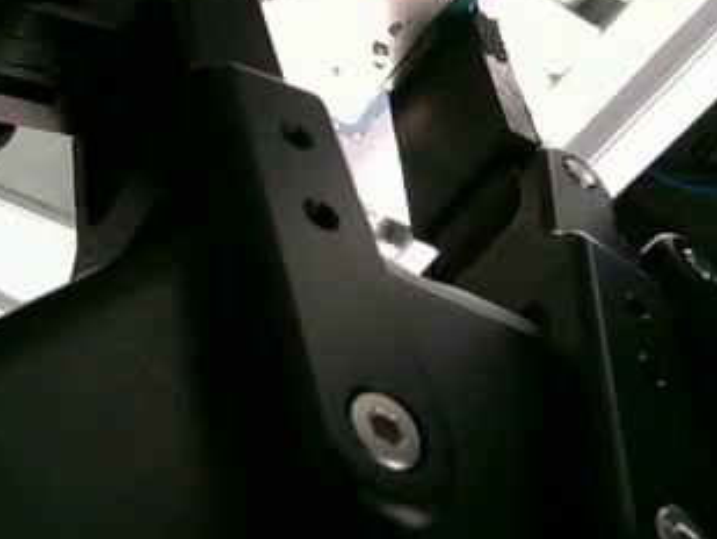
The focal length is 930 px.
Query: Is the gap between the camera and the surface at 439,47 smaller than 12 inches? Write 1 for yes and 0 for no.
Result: 1
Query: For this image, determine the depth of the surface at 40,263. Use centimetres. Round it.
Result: That's 25 centimetres.
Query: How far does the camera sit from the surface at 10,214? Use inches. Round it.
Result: Maybe 9 inches.
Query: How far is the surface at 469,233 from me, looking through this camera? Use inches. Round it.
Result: 5 inches from the camera.
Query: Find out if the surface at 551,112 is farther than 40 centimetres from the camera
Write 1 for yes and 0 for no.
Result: 0
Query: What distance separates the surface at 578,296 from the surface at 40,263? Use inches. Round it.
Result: About 7 inches, straight-line.
